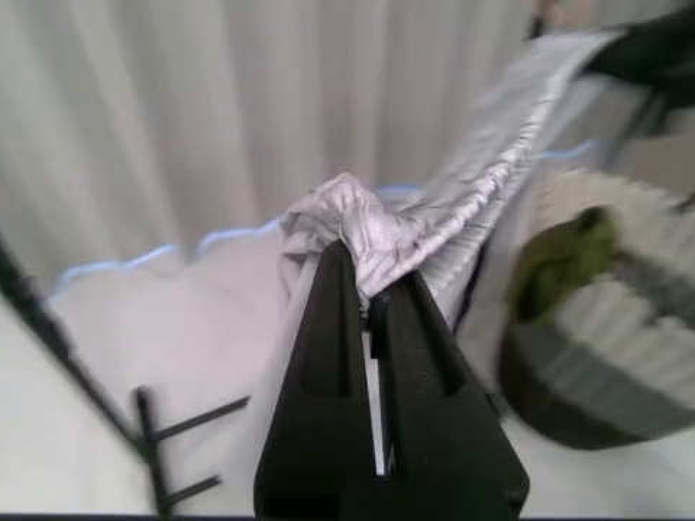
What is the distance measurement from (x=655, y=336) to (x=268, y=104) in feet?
3.219

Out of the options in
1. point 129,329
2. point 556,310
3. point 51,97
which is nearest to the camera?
point 556,310

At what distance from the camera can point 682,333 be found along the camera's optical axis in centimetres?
71.4

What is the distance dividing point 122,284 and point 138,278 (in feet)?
0.151

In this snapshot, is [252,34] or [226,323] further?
[226,323]

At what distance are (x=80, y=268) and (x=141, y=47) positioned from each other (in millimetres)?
676

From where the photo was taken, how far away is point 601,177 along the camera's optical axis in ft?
3.227

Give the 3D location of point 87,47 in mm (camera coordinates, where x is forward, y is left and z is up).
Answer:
(962, 553, 455)

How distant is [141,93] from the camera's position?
104.6cm

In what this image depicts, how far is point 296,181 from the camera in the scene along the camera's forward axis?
1403 mm

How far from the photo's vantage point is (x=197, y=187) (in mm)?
1300

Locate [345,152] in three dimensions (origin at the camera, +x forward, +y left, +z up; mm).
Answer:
(1383, 8, 317)

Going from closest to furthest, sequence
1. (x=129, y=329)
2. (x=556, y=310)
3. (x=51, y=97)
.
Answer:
(x=556, y=310) → (x=51, y=97) → (x=129, y=329)

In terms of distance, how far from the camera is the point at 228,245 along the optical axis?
143.3 cm

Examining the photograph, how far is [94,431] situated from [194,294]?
426mm

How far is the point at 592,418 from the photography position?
927 mm

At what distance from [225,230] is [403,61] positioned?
712 millimetres

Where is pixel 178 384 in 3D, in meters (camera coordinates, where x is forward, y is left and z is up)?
(1.107, 0.406, -0.298)

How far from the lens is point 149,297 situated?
4.205ft

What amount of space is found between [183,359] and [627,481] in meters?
1.028

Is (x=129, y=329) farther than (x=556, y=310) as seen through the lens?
Yes

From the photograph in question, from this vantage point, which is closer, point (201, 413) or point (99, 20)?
point (99, 20)

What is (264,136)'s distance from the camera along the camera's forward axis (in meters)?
1.276
